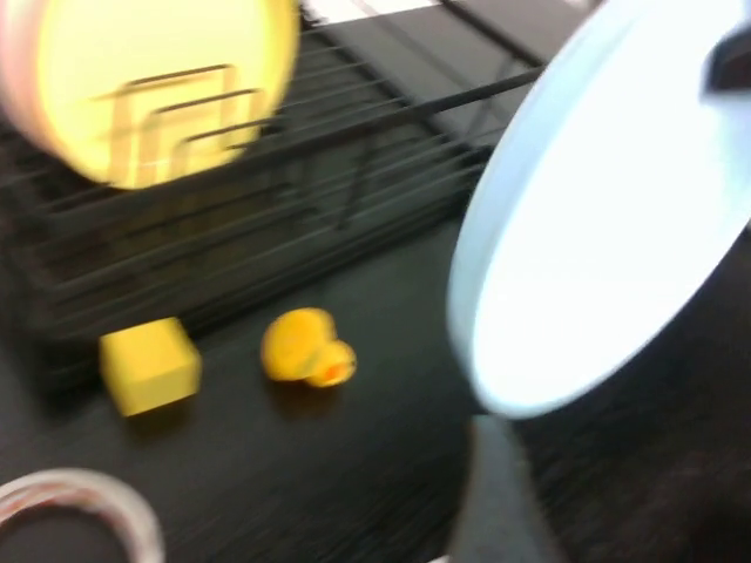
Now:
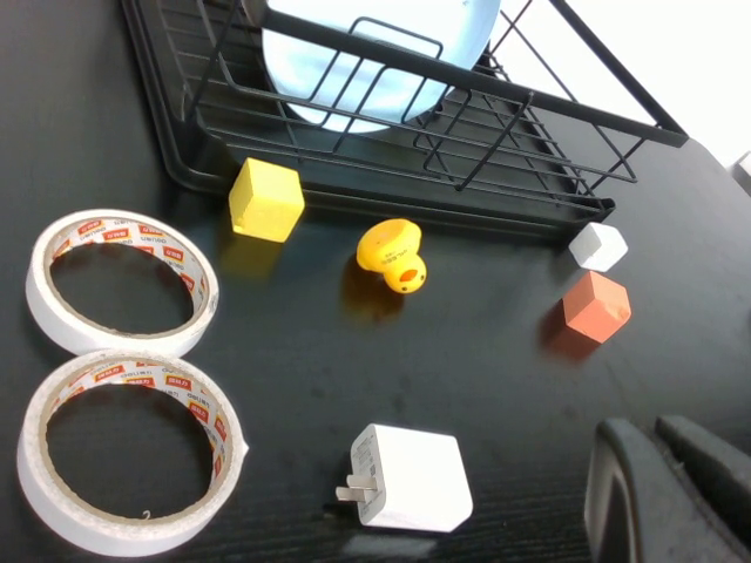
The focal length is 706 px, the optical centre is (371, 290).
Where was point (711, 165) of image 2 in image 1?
[572, 16]
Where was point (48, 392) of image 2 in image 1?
out of view
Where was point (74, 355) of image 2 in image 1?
out of view
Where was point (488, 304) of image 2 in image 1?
[418, 338]
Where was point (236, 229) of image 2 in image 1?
[129, 414]
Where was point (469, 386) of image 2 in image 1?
[433, 455]
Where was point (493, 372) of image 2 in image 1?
[449, 422]
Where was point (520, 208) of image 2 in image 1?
[409, 201]
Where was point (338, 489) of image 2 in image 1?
out of view
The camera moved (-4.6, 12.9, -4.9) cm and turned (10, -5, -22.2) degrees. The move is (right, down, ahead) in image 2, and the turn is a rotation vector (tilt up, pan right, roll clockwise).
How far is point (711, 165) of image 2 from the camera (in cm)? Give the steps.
Same point in image 1: (572, 16)
Lens distortion: small
Without the rotation = (572, 16) rotated by (-10, 5, 22.2) degrees = (695, 246)
Disparity in y = 246 − 165 = 81 px
Pixels from centre = 246 − 290 = -44 px
Depth = (focal length × move down − pixels from centre × move ahead) ÷ disparity = (706 × 12.9 − (-44) × (-4.9)) ÷ 81 = (9107.4 − 215.6) ÷ 81 = 8891.8 ÷ 81 = 109.8 cm
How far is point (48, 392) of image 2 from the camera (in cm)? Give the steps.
Same point in image 1: out of view, so can't triangulate
Estimated depth ≈ 30.7 cm
